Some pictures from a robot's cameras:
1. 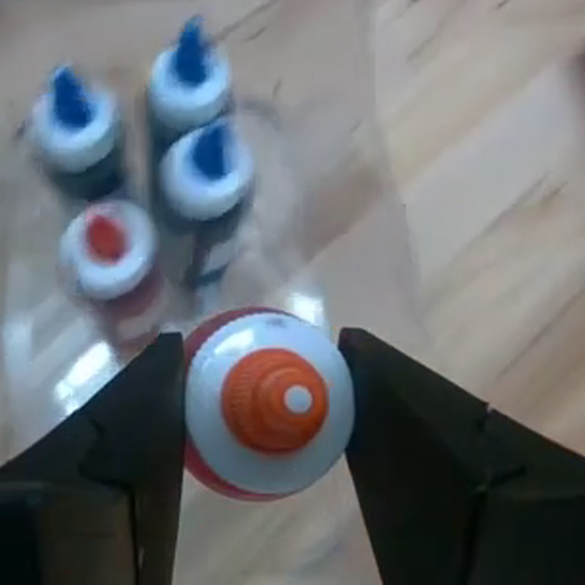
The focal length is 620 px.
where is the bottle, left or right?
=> left
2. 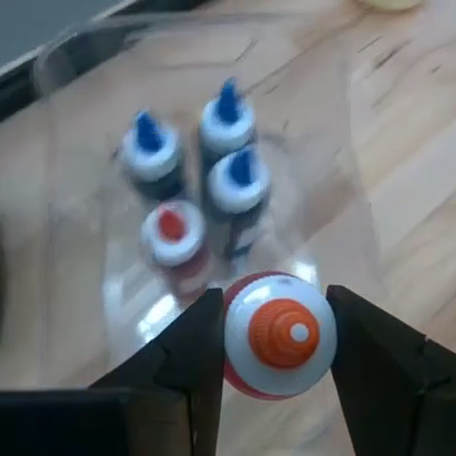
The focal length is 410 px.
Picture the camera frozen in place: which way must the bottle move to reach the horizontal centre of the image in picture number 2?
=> right
